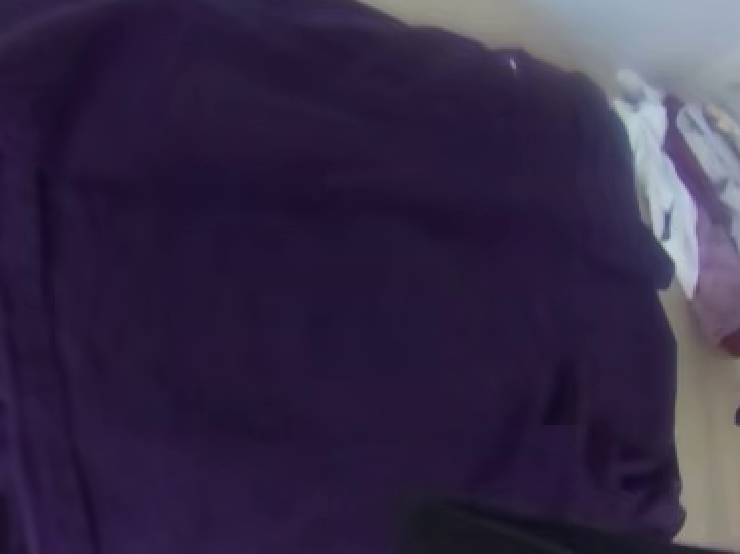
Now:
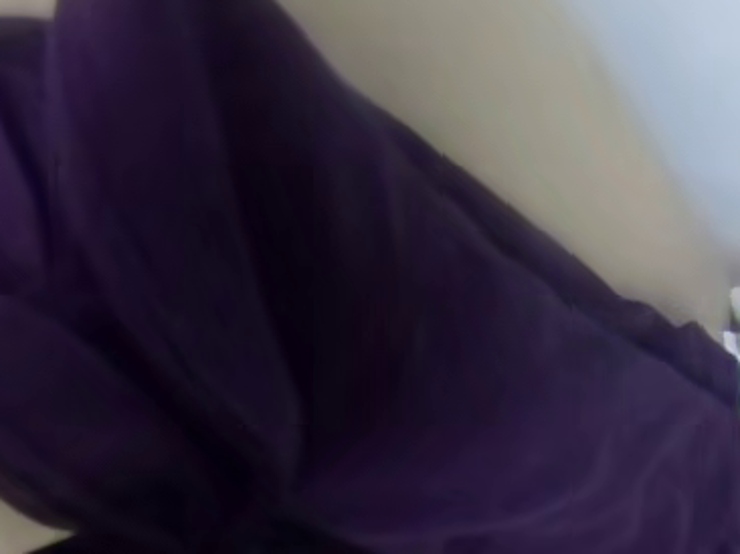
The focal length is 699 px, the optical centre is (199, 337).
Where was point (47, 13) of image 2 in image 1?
out of view
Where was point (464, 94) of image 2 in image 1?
out of view
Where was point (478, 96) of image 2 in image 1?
out of view
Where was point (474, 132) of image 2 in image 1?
out of view
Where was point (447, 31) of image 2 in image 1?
out of view
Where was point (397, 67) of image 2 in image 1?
out of view
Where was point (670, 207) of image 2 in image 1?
out of view
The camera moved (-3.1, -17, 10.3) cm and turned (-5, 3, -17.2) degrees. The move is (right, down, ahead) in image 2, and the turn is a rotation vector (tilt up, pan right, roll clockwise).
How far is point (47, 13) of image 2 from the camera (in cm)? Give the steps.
In image 1: out of view, so can't triangulate
Depth ≈ 11.3 cm
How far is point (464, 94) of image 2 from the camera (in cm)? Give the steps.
In image 1: out of view, so can't triangulate
Depth ≈ 20.9 cm
